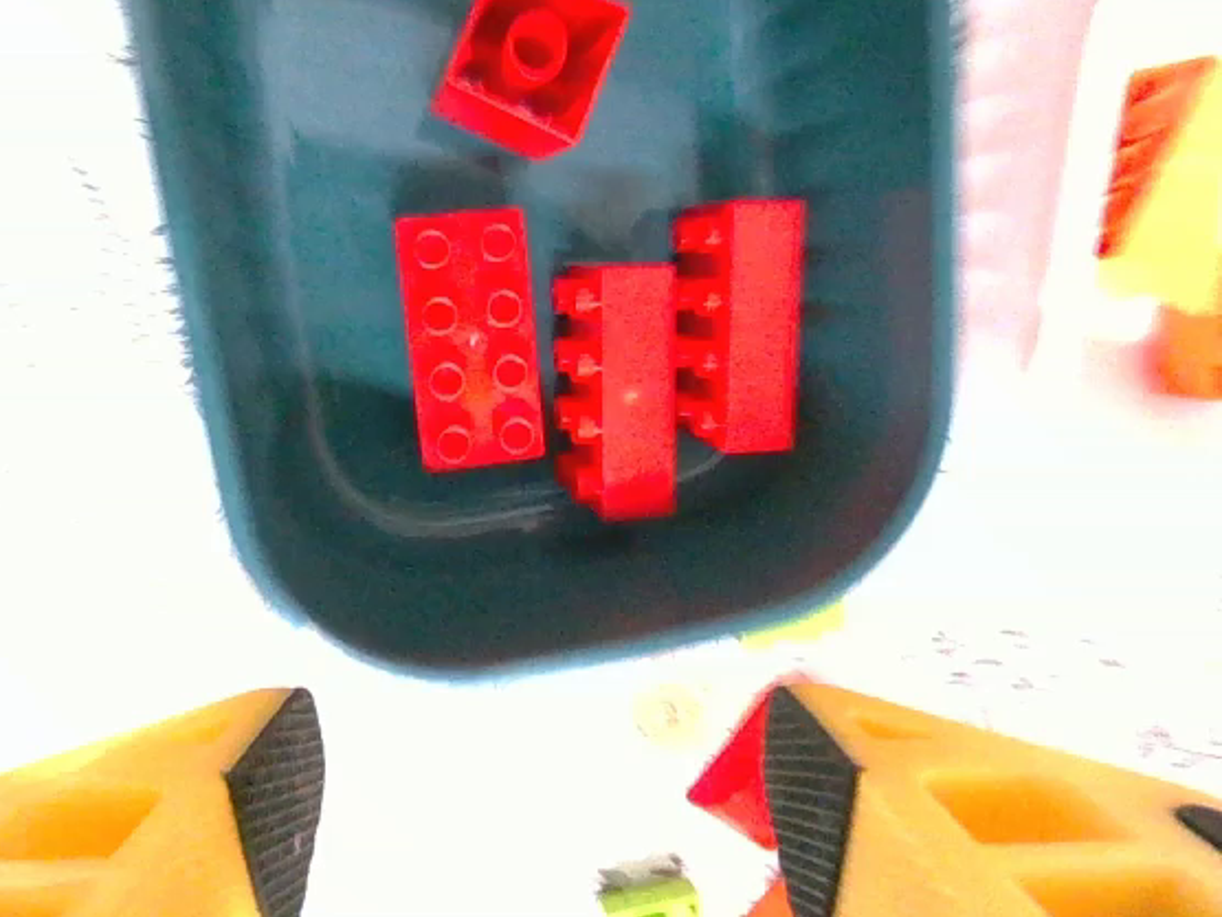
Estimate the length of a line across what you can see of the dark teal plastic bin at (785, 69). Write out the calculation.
Real span ≈ 16.4 cm
Opposite edges: (181, 279), (950, 279)
Apparent span = 950 - 181 = 769 px
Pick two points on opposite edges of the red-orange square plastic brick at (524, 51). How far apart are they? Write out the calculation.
Real span ≈ 3.2 cm
Opposite edges: (465, 26), (598, 83)
Apparent span = sqrt((598 - 465)^2 + (83 - 26)^2) = 145 px
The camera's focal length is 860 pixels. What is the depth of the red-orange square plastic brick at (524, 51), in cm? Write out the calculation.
Depth = focal length * real span / apparent span = 860 * 3.2 / 145 = 19.0 cm
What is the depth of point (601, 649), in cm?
18.8
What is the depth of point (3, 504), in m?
0.218
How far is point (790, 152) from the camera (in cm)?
23.4
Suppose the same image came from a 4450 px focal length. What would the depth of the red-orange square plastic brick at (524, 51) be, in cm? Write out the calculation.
Depth = focal length * real span / apparent span = 4450 * 3.2 / 145 = 98.2 cm
